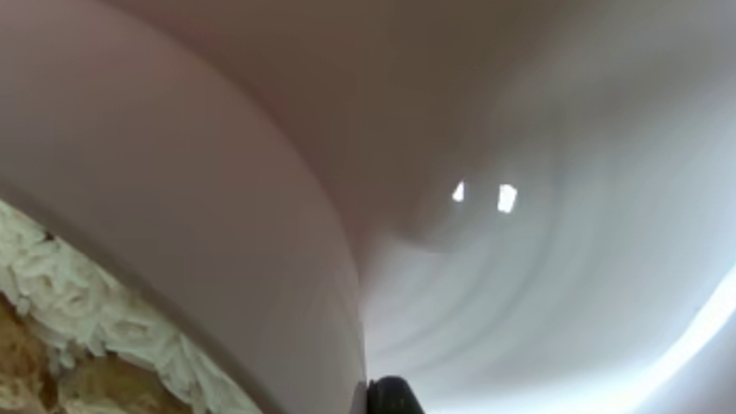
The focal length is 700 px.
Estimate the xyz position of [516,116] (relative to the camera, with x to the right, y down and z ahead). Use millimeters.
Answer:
(19, -12, 90)

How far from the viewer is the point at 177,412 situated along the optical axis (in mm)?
102

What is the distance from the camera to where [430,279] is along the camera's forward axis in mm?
111

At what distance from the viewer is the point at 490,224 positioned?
10.2cm

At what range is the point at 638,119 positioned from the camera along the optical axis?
0.286 feet

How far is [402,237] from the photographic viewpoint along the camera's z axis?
0.106 metres

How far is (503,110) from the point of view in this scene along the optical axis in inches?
3.54

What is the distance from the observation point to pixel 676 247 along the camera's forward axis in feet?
0.319

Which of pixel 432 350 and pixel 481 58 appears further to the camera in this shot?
pixel 432 350

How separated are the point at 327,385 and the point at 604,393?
6.2 cm

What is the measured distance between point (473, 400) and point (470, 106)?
60 mm

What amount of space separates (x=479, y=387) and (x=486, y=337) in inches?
0.48

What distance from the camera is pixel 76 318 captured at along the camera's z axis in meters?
0.098

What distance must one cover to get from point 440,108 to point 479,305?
0.122 feet

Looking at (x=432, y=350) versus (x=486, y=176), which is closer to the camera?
(x=486, y=176)

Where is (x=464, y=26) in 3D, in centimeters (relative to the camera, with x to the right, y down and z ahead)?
(1.2, -2.2, 8.3)

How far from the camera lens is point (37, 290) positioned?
0.095 metres

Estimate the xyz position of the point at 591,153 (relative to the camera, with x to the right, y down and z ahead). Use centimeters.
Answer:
(2.9, -0.7, 9.2)

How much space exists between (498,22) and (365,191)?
0.031 meters
